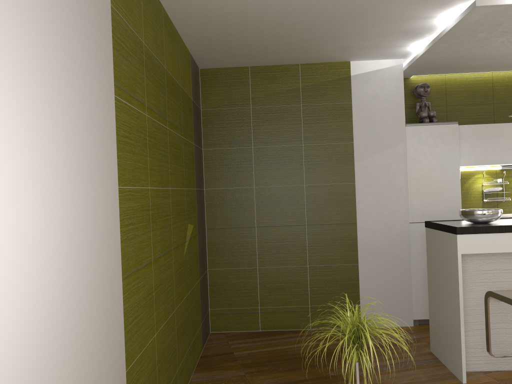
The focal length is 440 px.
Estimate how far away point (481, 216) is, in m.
3.482
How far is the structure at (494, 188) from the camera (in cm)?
493.3
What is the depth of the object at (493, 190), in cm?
490.1
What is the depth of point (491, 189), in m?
4.876
